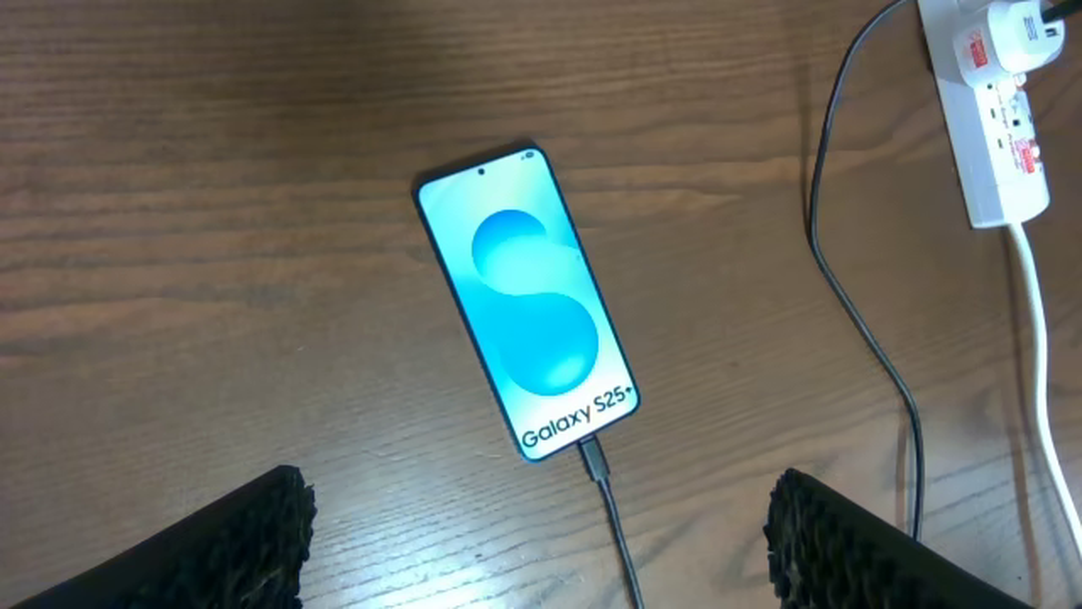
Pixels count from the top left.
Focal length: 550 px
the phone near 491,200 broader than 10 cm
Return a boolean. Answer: false
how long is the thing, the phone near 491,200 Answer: ~16.2 cm
